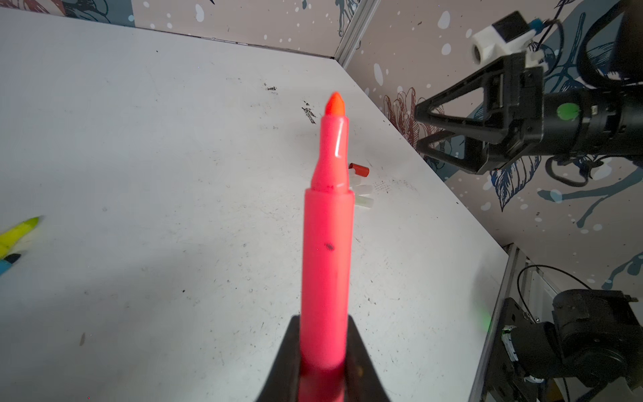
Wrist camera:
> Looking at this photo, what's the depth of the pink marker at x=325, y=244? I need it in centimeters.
I'd estimate 6.2 cm.
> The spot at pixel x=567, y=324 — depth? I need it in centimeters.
Roughly 28.6 cm from the viewpoint.
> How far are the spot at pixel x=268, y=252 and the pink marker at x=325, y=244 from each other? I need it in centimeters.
About 22.5 cm apart.
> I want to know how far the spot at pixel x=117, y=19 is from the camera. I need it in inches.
Roughly 15.5 in from the viewpoint.
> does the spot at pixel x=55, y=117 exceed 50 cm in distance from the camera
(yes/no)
No.
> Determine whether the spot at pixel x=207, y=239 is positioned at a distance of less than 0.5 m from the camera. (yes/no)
Yes.
